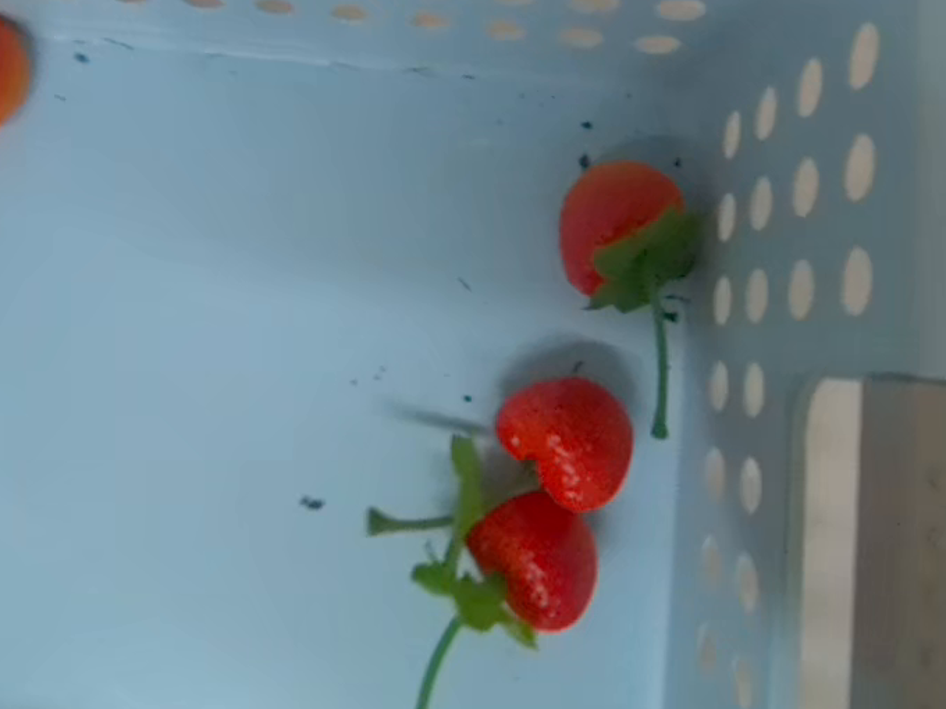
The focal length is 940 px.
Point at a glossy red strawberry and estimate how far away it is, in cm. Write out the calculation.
Position in the image: (565, 430)
Endpoints: (526, 387), (620, 487)
Size in the image = √((620 − 526)² + (487 − 387)²) = 137 px
Actual size ≈ 2.6 cm
Depth = focal length × actual size ÷ size in the image = 940 × 2.6 ÷ 137 = 17.8 cm
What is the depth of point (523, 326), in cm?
20.2
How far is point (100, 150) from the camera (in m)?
0.214
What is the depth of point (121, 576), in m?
0.203
